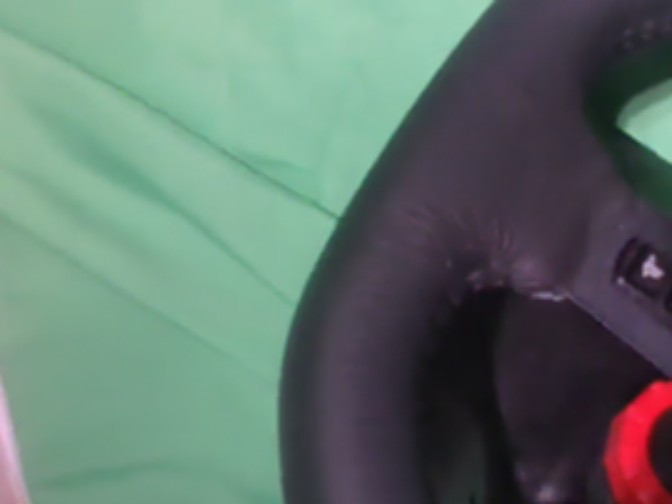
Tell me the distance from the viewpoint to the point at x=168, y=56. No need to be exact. Roughly 47 centimetres.
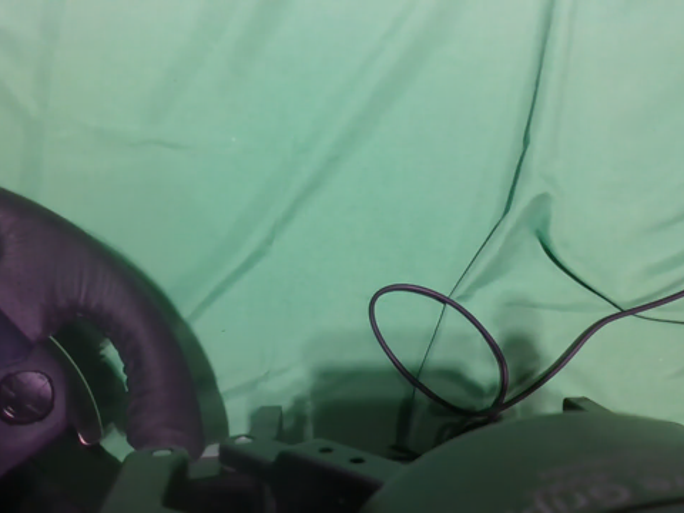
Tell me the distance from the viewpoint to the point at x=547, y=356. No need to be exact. Roughly 43 centimetres.
